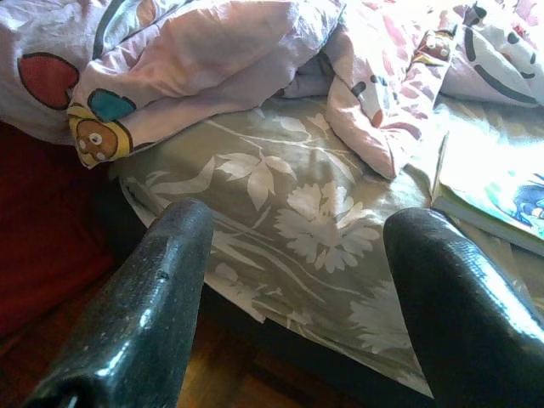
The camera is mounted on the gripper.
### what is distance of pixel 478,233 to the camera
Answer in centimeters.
33.7 cm

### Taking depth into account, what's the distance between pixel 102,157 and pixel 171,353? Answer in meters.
0.370 m

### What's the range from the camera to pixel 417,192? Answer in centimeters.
35.8 cm

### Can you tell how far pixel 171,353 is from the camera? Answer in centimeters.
6.5 cm

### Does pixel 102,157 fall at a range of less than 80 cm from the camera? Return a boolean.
true

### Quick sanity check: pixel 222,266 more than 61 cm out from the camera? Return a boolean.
false

